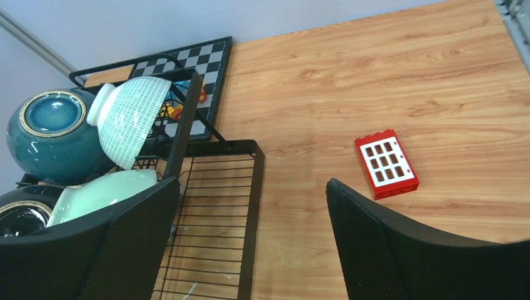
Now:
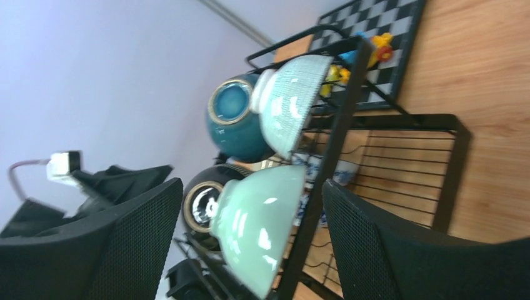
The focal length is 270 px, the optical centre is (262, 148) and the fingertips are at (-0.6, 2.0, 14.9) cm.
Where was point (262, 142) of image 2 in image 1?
[93, 158]
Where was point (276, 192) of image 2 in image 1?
[119, 194]
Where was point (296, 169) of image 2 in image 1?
[141, 171]
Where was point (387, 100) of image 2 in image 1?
[207, 128]
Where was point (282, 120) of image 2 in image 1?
[124, 133]
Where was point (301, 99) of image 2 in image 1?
[146, 113]
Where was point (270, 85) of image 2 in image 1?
[112, 98]
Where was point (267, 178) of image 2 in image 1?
[107, 183]
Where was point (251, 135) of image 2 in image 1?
[80, 151]
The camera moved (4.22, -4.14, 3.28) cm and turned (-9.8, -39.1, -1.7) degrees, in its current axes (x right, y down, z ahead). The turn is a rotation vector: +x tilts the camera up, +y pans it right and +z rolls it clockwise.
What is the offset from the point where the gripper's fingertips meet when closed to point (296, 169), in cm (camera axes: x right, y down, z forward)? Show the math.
In image 1: (141, 171)
Lens distortion: small
Corrected for the turn = (141, 171) rotated by (9.8, 39.1, 1.7) degrees = (335, 122)
Parallax in y = 122 - 169 = -47 px
Pixels from centre = 122 - 148 = -26 px
Depth = (focal length * move down - pixels from centre * move ahead) / parallax = (270 * (-4.14) - (-26) * 3.28) / (-47) = (-1117.8 - (-85.28)) / (-47) = -1032.52 / (-47) = 22.0 cm
Right of the camera = (x - centre x) * depth / focal length = (296 - 262) * 22.0 / 270 = 2.8 cm
Down from the camera = (y - centre y) * depth / focal length = (169 - 148) * 22.0 / 270 = 1.7 cm
From the fingertips = (right, down, depth) - fingertips = (2.8, 1.7, 22.0) - (-0.6, 2.0, 14.9) = (3.4, -0.3, 7.1) cm
Between the fingers? no
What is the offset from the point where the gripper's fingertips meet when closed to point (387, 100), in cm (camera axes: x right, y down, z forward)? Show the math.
In image 1: (207, 128)
Lens distortion: small
Corrected for the turn = (207, 128) rotated by (9.8, 39.1, 1.7) degrees = (406, 75)
Parallax in y = 75 - 100 = -25 px
Pixels from centre = 75 - 148 = -73 px
Depth = (focal length * move down - pixels from centre * move ahead) / parallax = (270 * (-4.14) - (-73) * 3.28) / (-25) = (-1117.8 - (-239.44)) / (-25) = -878.36 / (-25) = 35.1 cm
Right of the camera = (x - centre x) * depth / focal length = (387 - 262) * 35.1 / 270 = 16.2 cm
Down from the camera = (y - centre y) * depth / focal length = (100 - 148) * 35.1 / 270 = -6.2 cm
From the fingertips = (right, down, depth) - fingertips = (16.2, -6.2, 35.1) - (-0.6, 2.0, 14.9) = (16.8, -8.2, 20.2) cm
Between the fingers? no
